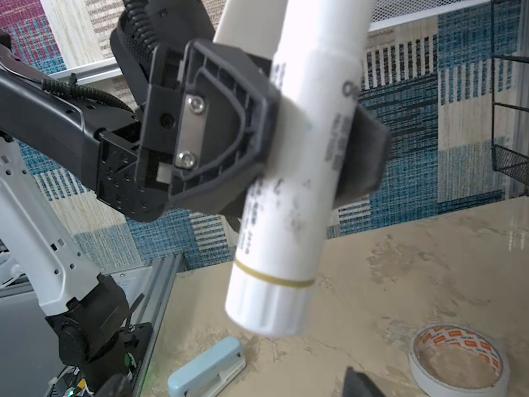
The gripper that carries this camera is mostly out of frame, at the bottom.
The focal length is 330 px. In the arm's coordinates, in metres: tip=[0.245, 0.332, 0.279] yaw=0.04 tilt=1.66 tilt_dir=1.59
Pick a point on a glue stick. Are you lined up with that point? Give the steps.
Glue stick: pixel (302, 148)
Going straight down, the gripper lands: below the picture
Gap right in the picture ≈ 0.031 m
Gap up in the picture ≈ 0.013 m
Picture right, in the arm's axes = (cos(yaw), sin(yaw)) = (cos(0.04), sin(0.04)) = (0.999, 0.040)
Picture up, in the arm's axes = (-sin(yaw), cos(yaw)) = (-0.040, 0.999)
Move = gap right * picture right + gap up * picture up = 0.031 * (0.999, 0.040) + 0.013 * (-0.040, 0.999) = (0.030, 0.014) m
Goal = tip + move = (0.245, 0.332) + (0.030, 0.014) = (0.275, 0.346) m
Length of the move = sqrt(0.030^2 + 0.014^2) = 0.033 m
Lined up (within 0.02 m)? 0.033 >= 0.02, so no
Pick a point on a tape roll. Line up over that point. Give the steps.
Tape roll: pixel (457, 376)
Going straight down, the gripper lands: below the picture
Gap right in the picture ≈ 0.194 m
Gap up in the picture ≈ 0.196 m
Picture right, in the arm's axes = (cos(yaw), sin(yaw)) = (cos(0.04), sin(0.04)) = (0.999, 0.040)
Picture up, in the arm's axes = (-sin(yaw), cos(yaw)) = (-0.040, 0.999)
Move = gap right * picture right + gap up * picture up = 0.194 * (0.999, 0.040) + 0.196 * (-0.040, 0.999) = (0.186, 0.204) m
Goal = tip + move = (0.245, 0.332) + (0.186, 0.204) = (0.431, 0.536) m
Length of the move = sqrt(0.186^2 + 0.204^2) = 0.276 m
Lined up before the move (within 0.02 m)? 0.276 >= 0.02, so no
